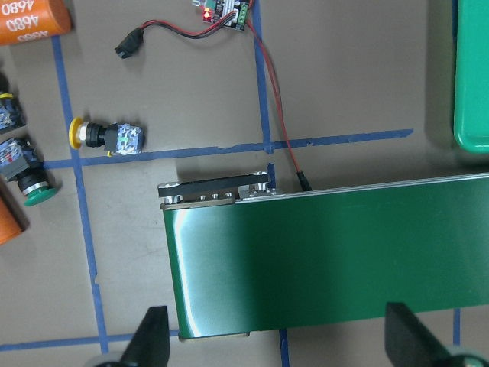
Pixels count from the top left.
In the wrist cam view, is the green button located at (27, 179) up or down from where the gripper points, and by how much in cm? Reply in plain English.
The TCP, moving up or down in the tool frame to center on the green button located at (27, 179), needs to go 3.4 cm up.

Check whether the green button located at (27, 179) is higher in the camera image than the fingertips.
Yes.

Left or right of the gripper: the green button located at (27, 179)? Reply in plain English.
The side of the gripper that the green button located at (27, 179) is on is the left.

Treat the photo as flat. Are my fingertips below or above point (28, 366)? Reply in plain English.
In the photo, the fingertips are above point (28, 366).

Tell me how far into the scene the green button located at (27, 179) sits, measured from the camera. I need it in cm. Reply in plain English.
The distance between the lens and the green button located at (27, 179) is 44.5 cm.

